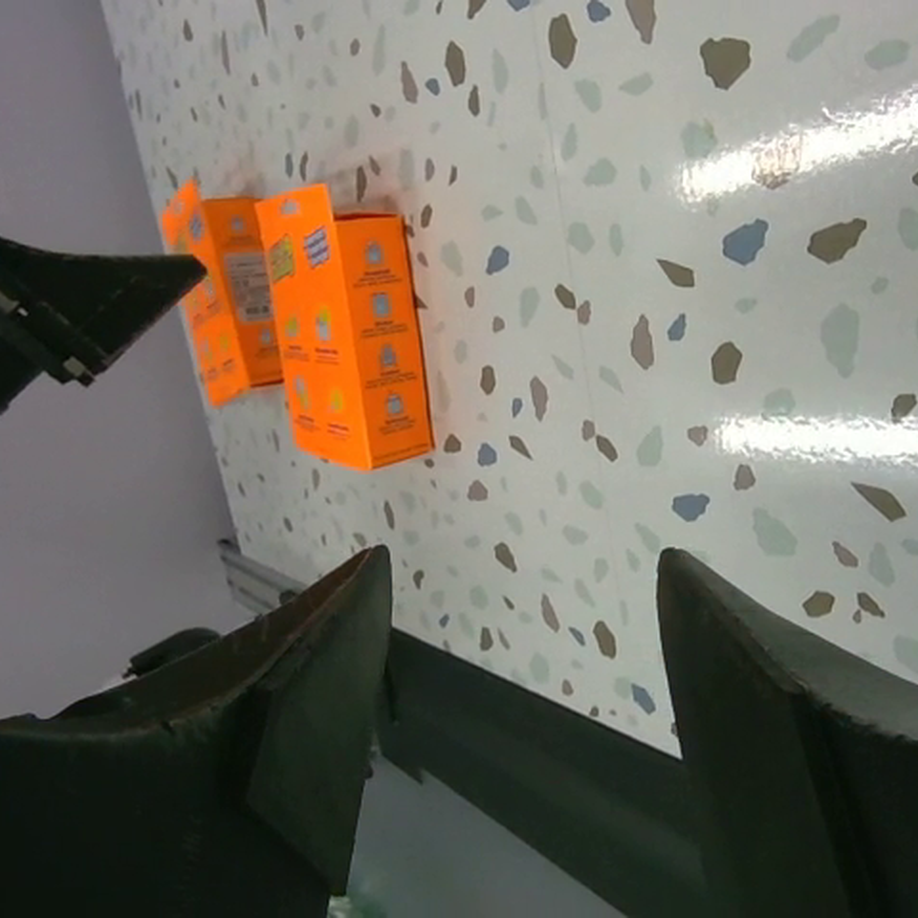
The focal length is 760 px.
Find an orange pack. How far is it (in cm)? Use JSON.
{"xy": [337, 268], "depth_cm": 38.1}
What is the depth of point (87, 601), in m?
0.778
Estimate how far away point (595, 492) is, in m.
0.339
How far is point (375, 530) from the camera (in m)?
0.532
